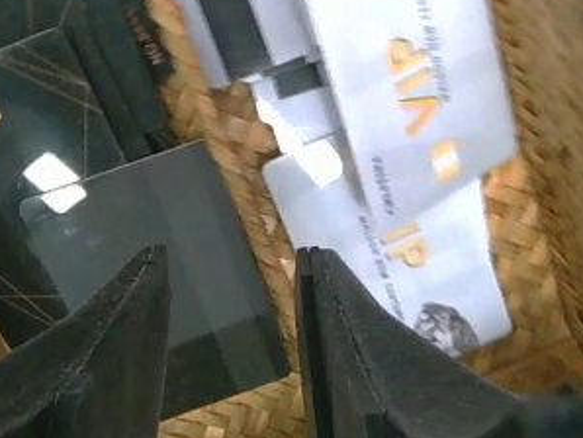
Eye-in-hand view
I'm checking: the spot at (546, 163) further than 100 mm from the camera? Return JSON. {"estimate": true}
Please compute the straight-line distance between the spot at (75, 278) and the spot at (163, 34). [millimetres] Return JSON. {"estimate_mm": 71}
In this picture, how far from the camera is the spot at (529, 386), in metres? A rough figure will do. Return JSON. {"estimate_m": 0.24}
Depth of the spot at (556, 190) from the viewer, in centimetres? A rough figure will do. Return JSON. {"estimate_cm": 22}
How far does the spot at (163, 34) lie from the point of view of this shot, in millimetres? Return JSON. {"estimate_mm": 187}
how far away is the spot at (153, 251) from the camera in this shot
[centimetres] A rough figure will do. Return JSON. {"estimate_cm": 14}
